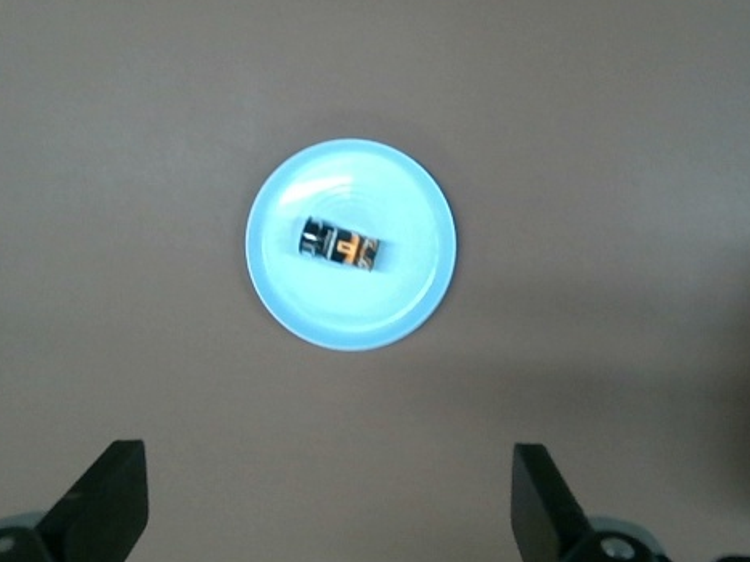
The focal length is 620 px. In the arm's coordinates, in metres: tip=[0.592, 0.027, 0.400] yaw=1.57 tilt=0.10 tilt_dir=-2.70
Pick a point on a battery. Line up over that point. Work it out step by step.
Battery: at (341, 244)
Spot straight below the gripper: (377, 313)
Error right in the picture ≈ -0.030 m
Error up in the picture ≈ 0.063 m
Picture right, in the arm's axes = (cos(yaw), sin(yaw)) = (cos(1.57), sin(1.57)) = (0.001, 1.000)
Picture up, in the arm's axes = (-sin(yaw), cos(yaw)) = (-1.000, 0.001)
Move = error right · picture right + error up · picture up = -0.030 · (0.001, 1.000) + 0.063 · (-1.000, 0.001) = (-0.063, -0.030) m
New position = tip + move = (0.592, 0.027) + (-0.063, -0.030) = (0.529, -0.003) m
Distance to move = √((-0.063)² + (-0.030)²) = 0.070 m
Lined up to begin with (within 0.02 m)? 0.070 ≥ 0.02, so no
